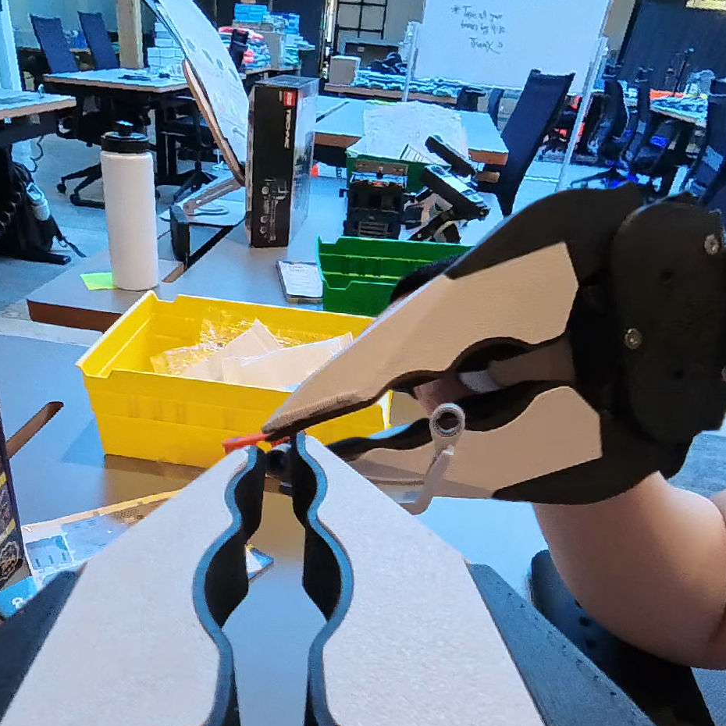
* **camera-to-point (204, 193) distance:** 142.4 centimetres
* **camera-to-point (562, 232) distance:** 20.1 centimetres
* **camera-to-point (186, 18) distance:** 137.1 centimetres
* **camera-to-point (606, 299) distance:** 20.6 centimetres
